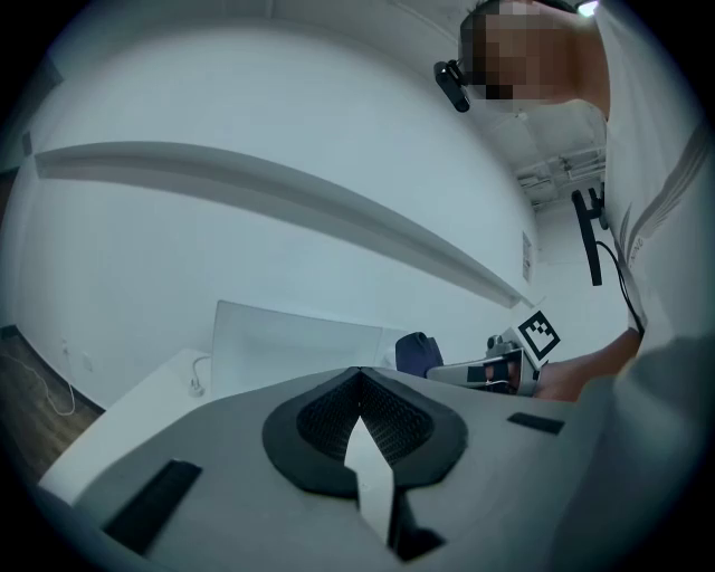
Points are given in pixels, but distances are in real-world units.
The estimated distance from the point at 475,181 to the point at 351,151 is 1.039 metres.
The photo places the point at 288,190 at a depth of 0.682 metres.
When the point at 229,381 and the point at 351,151 are compared by camera distance, the farther is the point at 351,151.
Relative to the camera, the point at 387,360 sits at a depth of 0.421 metres.
The distance from the camera to the point at 263,160 is 0.500 metres.
Looking through the camera, the point at 355,196 is about 0.660 metres away.
The straight-line distance between the point at 355,196 and the point at 229,381 is 0.733 metres.
